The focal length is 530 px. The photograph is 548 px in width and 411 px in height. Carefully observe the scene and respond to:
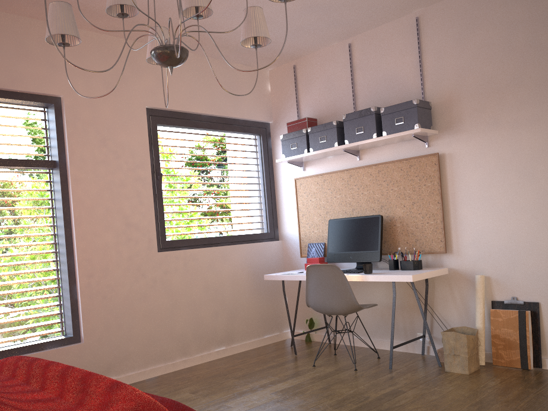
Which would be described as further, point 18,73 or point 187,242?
point 187,242

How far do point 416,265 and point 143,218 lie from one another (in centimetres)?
234

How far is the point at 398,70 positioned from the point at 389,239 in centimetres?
147

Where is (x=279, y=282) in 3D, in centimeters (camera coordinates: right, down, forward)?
(5, 82, 560)

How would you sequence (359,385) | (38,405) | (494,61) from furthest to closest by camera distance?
(494,61), (359,385), (38,405)

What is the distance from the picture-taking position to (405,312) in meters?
4.64

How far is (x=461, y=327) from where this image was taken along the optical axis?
159 inches

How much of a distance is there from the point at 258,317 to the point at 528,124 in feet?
9.93

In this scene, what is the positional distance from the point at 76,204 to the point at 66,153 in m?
0.40

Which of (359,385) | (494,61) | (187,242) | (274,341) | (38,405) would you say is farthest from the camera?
(274,341)

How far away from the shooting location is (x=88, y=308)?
13.4 feet

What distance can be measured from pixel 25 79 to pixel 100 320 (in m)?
1.92

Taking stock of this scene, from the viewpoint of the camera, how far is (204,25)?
4.43 metres

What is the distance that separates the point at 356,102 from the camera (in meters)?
4.98

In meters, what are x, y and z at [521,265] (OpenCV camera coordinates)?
(1.85, 0.45, 3.95)

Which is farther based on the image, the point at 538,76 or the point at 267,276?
the point at 267,276

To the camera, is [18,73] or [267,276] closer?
[18,73]

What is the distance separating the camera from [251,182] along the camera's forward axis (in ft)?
18.2

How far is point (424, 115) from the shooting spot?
4298 millimetres

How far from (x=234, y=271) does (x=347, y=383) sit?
178 cm

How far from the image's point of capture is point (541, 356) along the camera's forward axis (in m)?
3.84

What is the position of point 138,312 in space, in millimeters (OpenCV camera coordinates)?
(-1149, 904, 4388)

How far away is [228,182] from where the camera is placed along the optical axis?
17.5 ft
